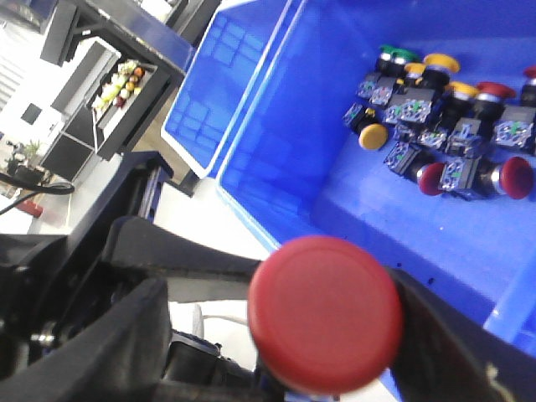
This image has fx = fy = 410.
| the dark red domed button at pixel (324,310) L/R | right |
| the dark red domed button at pixel (324,310) depth value (centimetres) | 10 |
